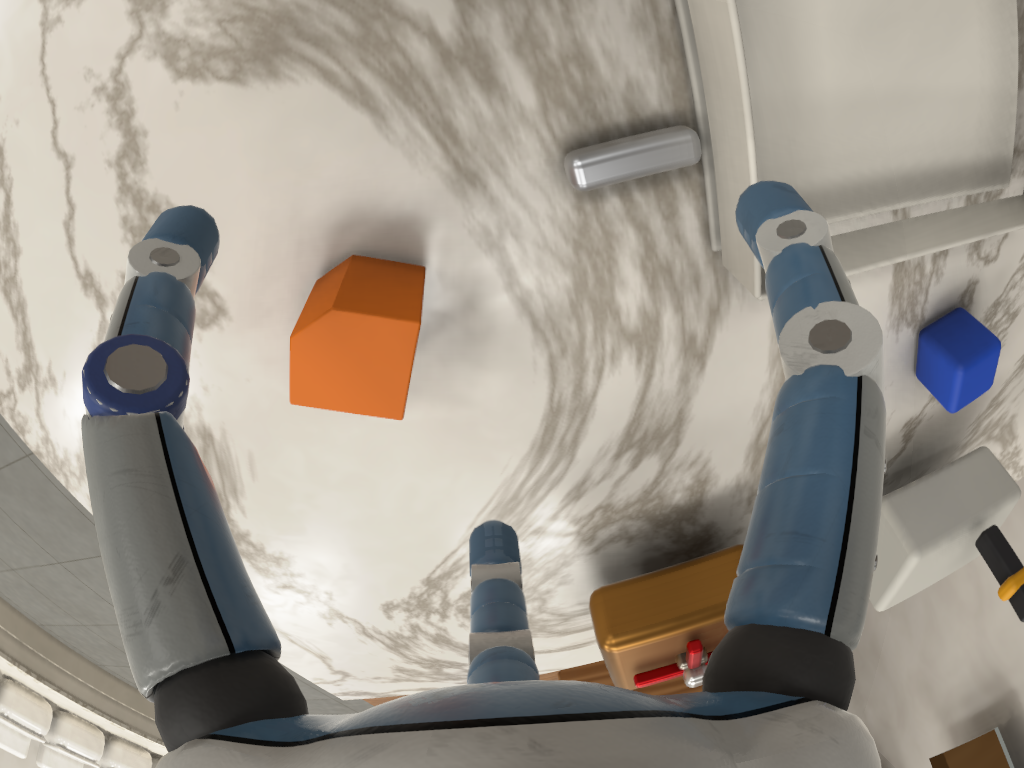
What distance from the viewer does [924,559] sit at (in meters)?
0.261

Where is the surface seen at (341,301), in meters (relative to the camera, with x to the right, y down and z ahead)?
(-0.057, -0.027, 0.162)

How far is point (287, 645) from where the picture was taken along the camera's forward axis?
40.2cm

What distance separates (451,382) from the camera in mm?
237

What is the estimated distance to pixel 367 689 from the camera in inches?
19.01

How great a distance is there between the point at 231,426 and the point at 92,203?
133 millimetres

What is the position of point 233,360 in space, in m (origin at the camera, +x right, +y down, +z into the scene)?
(-0.130, -0.011, 0.215)

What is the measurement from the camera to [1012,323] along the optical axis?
0.257m

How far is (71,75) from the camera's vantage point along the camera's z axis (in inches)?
4.83

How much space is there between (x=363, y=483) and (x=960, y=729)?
2.860 metres

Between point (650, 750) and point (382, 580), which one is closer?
point (650, 750)

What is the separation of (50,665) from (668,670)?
4253 mm

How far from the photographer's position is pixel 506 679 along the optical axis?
0.358 feet

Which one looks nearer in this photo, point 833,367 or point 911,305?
point 833,367

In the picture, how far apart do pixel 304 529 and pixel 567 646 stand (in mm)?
284

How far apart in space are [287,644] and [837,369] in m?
0.487

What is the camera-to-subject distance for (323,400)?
180 millimetres

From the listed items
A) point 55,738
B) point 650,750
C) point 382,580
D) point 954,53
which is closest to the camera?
point 650,750

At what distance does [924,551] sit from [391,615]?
0.401 meters

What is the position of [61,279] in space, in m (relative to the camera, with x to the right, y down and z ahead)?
(-0.215, -0.050, 0.174)

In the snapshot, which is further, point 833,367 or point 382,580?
point 382,580

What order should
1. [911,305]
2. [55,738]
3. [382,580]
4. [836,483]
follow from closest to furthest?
[836,483] < [911,305] < [382,580] < [55,738]

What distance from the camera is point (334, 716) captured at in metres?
0.042
